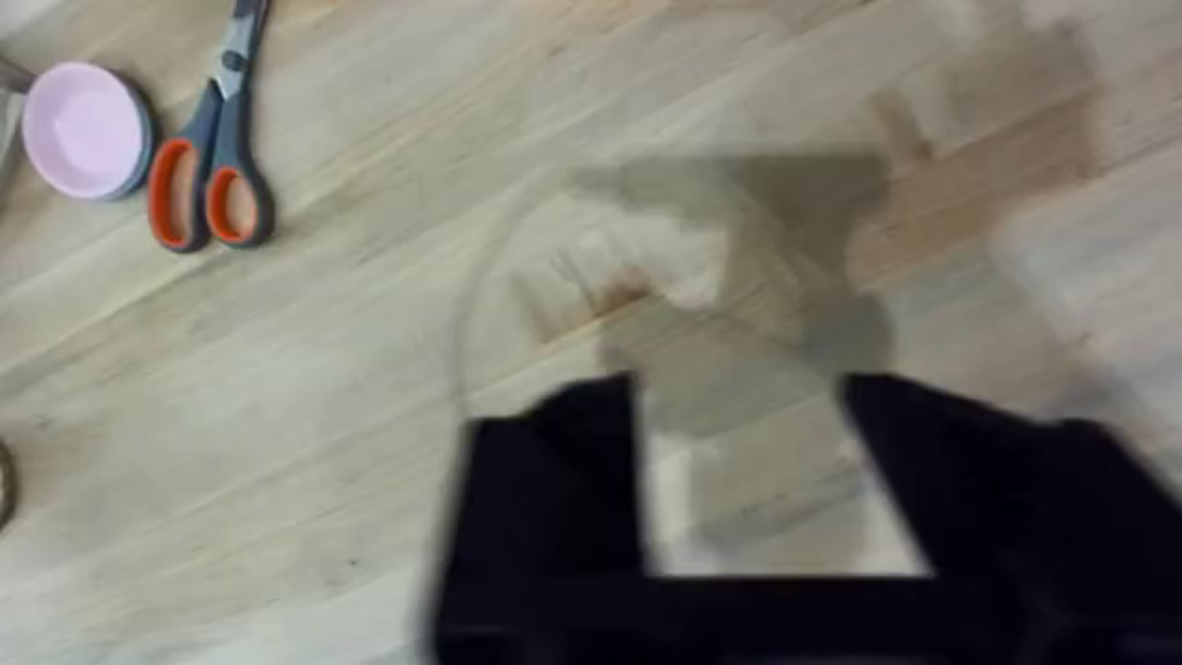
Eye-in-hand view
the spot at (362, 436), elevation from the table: 0 millimeters
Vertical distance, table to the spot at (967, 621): 306 millimeters
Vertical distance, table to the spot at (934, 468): 267 millimeters
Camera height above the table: 390 millimeters
